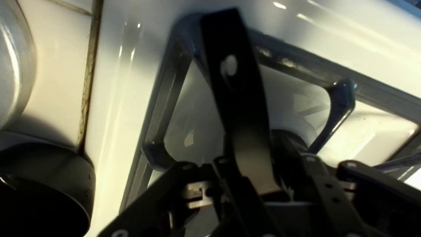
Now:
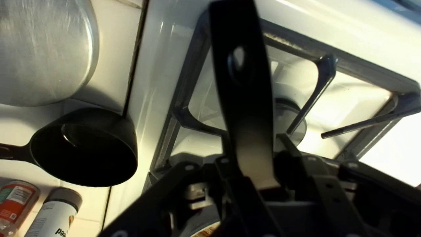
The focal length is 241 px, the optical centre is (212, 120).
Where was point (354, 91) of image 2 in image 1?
[371, 121]
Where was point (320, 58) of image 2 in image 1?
[334, 83]
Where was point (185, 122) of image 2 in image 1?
[157, 163]
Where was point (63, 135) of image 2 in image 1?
[1, 178]
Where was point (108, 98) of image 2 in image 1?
[56, 131]
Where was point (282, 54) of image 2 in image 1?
[283, 78]
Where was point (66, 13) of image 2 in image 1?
out of view
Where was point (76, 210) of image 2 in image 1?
out of view
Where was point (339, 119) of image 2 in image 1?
[351, 154]
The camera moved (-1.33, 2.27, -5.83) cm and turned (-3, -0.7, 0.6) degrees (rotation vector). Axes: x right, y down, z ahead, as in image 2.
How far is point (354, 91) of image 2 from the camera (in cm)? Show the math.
In image 1: (371, 121)
Lens distortion: small
Without the rotation = (371, 121) rotated by (3, 0.7, -0.6) degrees = (375, 107)
Shift in x = 375 − 354 = 21 px
Pixels from centre = 375 − 212 = 163 px
Depth = (focal length × move right − pixels from centre × move ahead) ÷ shift = (241 × (-1.33) − 163 × (-5.83)) ÷ 21 = (-320.53 − (-950.29)) ÷ 21 = 629.76 ÷ 21 = 30.0 cm
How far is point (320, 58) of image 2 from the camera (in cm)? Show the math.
In image 1: (334, 83)
Lens distortion: small
Without the rotation = (334, 83) rotated by (3, 0.7, -0.6) degrees = (338, 68)
Shift in x = 338 − 320 = 18 px
Pixels from centre = 338 − 212 = 126 px
Depth = (focal length × move right − pixels from centre × move ahead) ÷ shift = (241 × (-1.33) − 126 × (-5.83)) ÷ 18 = (-320.53 − (-734.58)) ÷ 18 = 414.05 ÷ 18 = 23.0 cm
